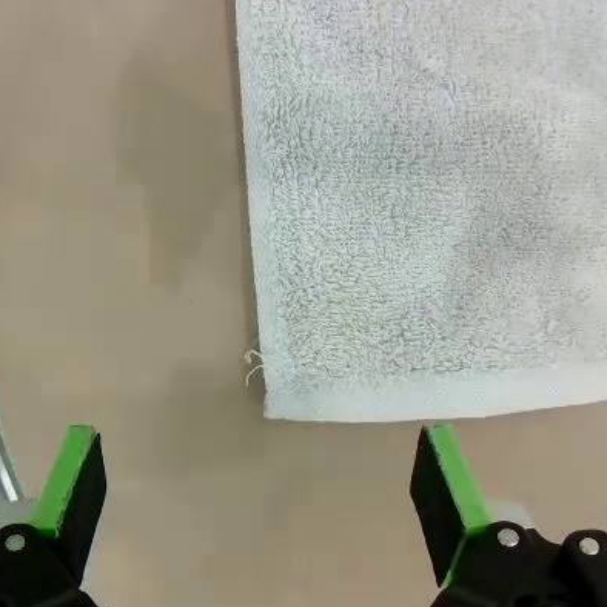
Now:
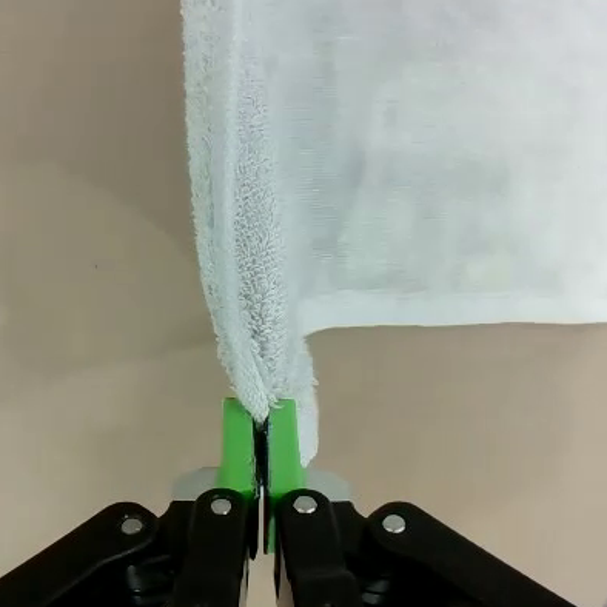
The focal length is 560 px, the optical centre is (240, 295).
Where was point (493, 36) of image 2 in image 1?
out of view
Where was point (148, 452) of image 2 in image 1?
[364, 534]
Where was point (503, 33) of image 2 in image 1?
out of view
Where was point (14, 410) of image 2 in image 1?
[186, 491]
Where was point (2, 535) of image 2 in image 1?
out of view
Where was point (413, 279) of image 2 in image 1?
out of view
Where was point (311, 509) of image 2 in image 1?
on the gripper
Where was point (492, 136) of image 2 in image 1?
out of view
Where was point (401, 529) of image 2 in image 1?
on the gripper
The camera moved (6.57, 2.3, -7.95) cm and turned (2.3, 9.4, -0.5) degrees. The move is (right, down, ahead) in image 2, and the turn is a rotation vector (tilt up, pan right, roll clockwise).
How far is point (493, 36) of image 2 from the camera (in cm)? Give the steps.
Match in image 1: out of view, so can't triangulate
Depth by eye: about 22.6 cm
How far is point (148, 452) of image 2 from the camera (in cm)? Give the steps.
Match in image 1: (364, 534)
Lens distortion: too large to triangulate
Depth by eye: about 29.5 cm
